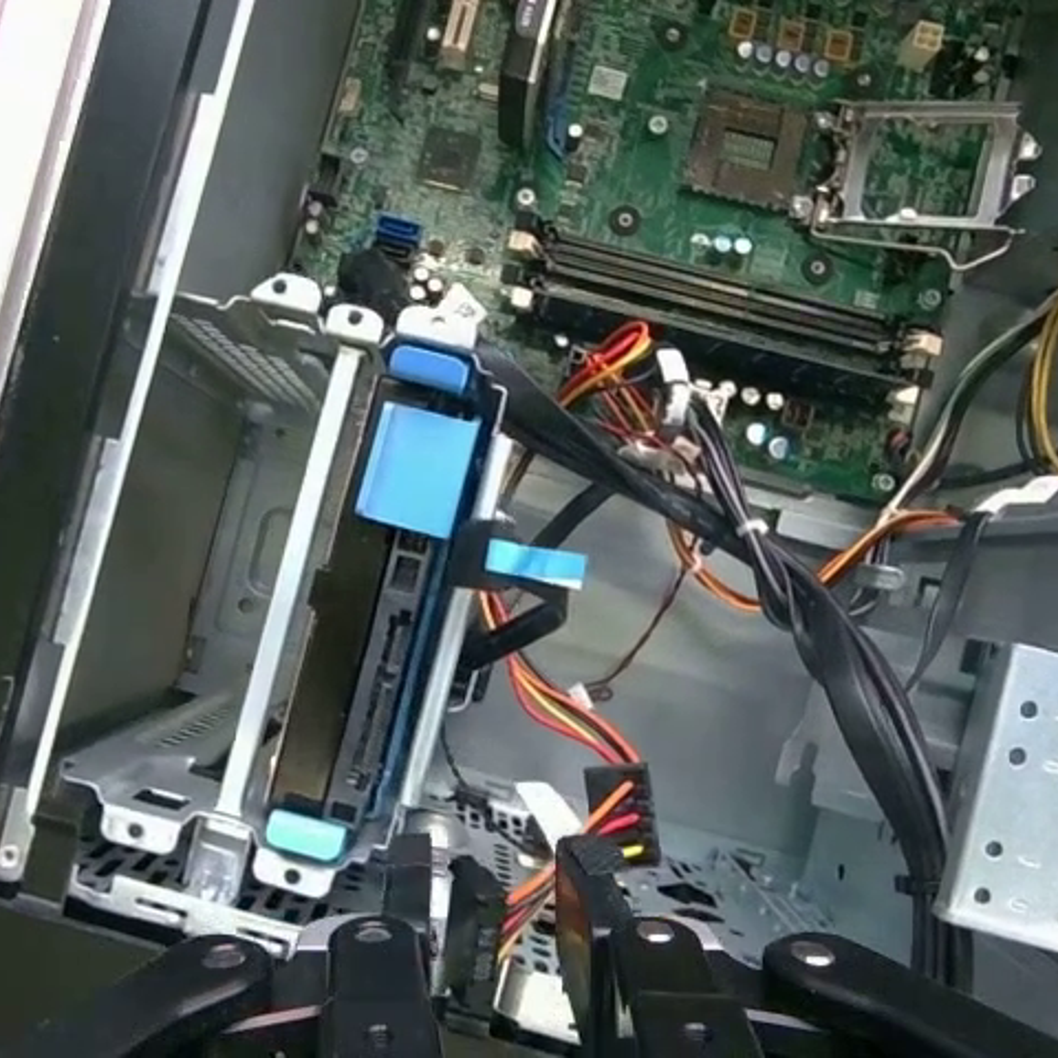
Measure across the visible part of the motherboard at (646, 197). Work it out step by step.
Real span ≈ 24.4 cm
Edges: (327, 139), (971, 257)
Span in the image = √((971 − 327)² + (257 − 139)²) = 655 px
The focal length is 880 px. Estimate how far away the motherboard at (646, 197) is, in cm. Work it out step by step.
Depth = focal length × real span ÷ span in the image = 880 × 24.4 ÷ 655 = 32.8 cm
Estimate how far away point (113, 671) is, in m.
0.256
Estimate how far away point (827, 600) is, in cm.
25.6
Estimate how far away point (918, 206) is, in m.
0.330
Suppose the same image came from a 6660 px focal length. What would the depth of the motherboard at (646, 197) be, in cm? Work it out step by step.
Depth = focal length × real span ÷ span in the image = 6660 × 24.4 ÷ 655 = 248.1 cm
